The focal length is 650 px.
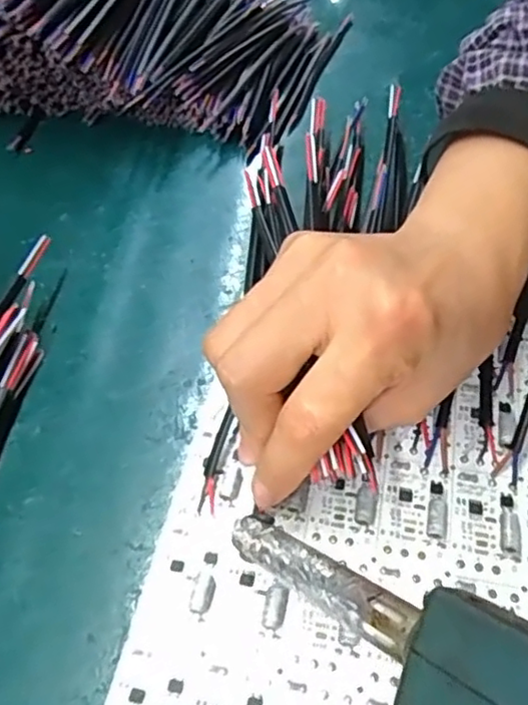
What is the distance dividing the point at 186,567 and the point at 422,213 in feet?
0.525

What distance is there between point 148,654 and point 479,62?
281 millimetres

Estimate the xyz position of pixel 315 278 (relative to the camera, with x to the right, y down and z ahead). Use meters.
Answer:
(0.017, -0.025, 0.206)

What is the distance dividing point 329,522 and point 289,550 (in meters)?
0.057

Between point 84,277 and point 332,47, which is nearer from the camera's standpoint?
point 84,277

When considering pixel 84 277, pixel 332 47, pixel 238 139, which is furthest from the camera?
pixel 332 47

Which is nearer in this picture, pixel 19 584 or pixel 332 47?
pixel 19 584

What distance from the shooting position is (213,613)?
229mm

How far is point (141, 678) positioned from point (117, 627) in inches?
0.74

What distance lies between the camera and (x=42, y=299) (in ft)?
1.032

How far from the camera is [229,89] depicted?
0.381 m

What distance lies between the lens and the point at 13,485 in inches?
10.26

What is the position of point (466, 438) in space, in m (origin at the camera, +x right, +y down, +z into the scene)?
(0.080, 0.033, 0.259)

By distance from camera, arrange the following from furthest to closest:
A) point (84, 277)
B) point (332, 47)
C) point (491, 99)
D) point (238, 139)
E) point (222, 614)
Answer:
point (332, 47) → point (238, 139) → point (84, 277) → point (491, 99) → point (222, 614)

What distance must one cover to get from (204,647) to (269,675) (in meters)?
0.022

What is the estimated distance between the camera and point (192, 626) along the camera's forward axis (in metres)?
0.227

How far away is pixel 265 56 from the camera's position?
0.404 meters

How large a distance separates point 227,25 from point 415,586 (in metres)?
0.350

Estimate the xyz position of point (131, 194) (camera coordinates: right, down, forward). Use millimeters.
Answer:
(-74, -91, 361)

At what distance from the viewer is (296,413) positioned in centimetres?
20.5

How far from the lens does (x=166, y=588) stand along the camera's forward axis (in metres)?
0.234

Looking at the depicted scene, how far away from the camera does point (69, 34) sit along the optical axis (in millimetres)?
342

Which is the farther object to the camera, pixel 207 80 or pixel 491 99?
pixel 207 80
